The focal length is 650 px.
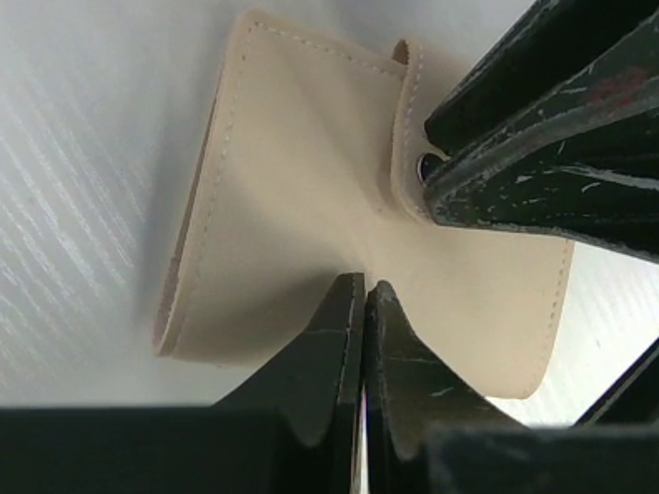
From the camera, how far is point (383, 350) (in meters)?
0.10

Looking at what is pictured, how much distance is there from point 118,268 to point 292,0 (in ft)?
0.24

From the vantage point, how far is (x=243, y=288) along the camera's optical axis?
0.14 metres

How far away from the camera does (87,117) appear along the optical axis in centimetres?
13.5

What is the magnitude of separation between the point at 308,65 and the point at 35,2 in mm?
56

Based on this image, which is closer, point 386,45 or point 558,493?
point 558,493

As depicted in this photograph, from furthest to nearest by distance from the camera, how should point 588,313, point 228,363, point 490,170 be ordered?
1. point 588,313
2. point 228,363
3. point 490,170

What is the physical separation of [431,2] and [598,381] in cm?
13.2

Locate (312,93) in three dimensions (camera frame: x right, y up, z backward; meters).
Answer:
(-0.004, 0.034, -0.141)

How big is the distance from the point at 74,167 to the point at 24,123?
0.01 m

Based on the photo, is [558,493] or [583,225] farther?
[583,225]

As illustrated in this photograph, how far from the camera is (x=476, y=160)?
0.12 metres

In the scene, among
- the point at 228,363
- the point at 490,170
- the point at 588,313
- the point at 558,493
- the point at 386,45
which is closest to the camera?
the point at 558,493

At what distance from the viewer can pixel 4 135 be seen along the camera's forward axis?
12.9 centimetres

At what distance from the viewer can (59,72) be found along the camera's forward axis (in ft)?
0.43

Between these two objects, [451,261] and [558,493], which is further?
[451,261]

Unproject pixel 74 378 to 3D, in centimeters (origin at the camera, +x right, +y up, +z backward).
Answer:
(-5.4, -2.7, -14.0)

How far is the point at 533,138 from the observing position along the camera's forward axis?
0.11 m

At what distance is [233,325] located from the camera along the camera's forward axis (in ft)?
0.46

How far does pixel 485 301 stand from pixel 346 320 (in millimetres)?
64

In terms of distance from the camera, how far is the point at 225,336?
140mm

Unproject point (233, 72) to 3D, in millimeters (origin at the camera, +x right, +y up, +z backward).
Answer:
(-20, 36, -135)

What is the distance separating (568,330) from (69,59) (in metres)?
0.16
